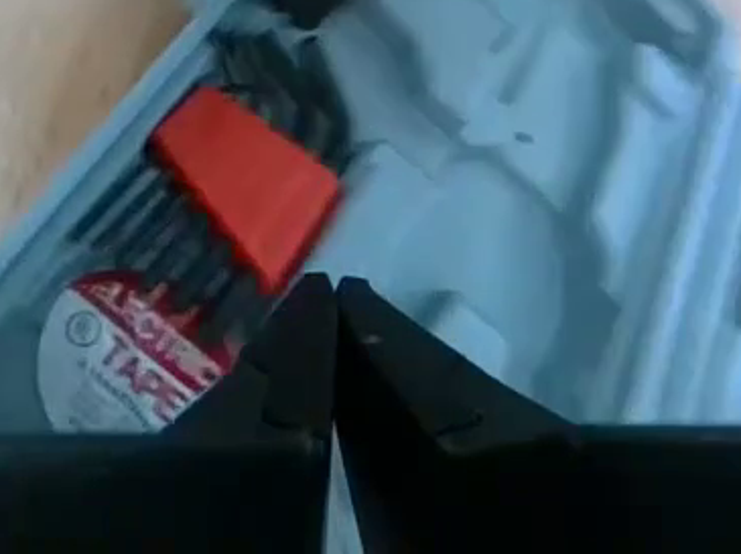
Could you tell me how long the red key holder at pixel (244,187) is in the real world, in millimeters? close to 37 millimeters
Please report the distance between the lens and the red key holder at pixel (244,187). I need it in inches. The camera is 4.8 inches from the red key holder at pixel (244,187).
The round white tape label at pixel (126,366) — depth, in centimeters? It's 11.0 centimeters away.
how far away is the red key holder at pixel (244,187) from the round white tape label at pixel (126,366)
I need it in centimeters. It's about 3.7 centimeters.
